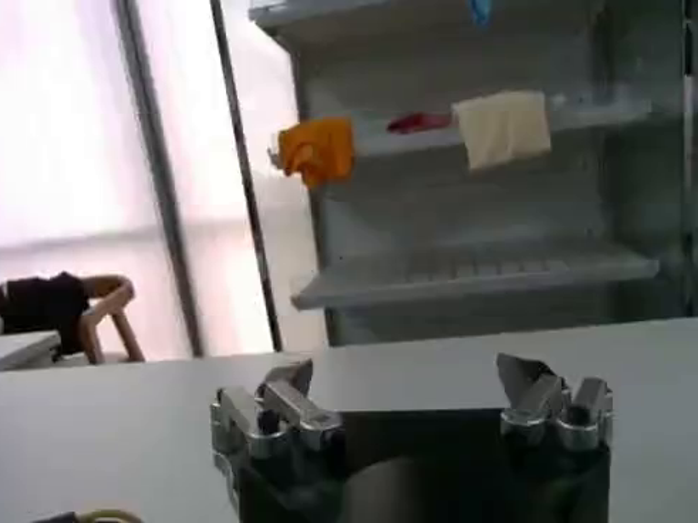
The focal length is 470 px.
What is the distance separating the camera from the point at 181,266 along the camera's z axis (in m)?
2.01

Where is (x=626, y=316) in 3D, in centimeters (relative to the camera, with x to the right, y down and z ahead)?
(83.9, 16.5, 134.0)

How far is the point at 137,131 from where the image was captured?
1963 mm

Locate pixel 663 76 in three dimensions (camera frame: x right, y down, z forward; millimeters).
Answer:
(676, -400, 950)

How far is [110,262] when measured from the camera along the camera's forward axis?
2.12 m

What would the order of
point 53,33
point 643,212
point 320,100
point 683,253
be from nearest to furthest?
1. point 683,253
2. point 643,212
3. point 320,100
4. point 53,33

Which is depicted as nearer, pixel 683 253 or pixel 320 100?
pixel 683 253

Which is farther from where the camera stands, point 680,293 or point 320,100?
point 320,100

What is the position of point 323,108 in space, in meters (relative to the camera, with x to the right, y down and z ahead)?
(-0.078, -0.491, 1.541)

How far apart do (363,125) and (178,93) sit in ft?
2.65

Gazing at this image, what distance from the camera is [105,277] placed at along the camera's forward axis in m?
1.96

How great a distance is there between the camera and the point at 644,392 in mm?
406

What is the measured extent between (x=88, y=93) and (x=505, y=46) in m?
1.61

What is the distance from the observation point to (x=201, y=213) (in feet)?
6.41

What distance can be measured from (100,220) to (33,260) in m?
0.41

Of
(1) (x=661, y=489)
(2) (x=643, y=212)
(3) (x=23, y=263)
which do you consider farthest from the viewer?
(3) (x=23, y=263)

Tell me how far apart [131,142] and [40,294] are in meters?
0.67

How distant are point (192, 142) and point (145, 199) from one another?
12.95 inches

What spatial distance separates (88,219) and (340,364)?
1.88 metres

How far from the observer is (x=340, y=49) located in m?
1.47

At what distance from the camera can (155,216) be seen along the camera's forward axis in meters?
2.02

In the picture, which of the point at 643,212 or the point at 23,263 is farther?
the point at 23,263

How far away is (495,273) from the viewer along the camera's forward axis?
115.3 centimetres
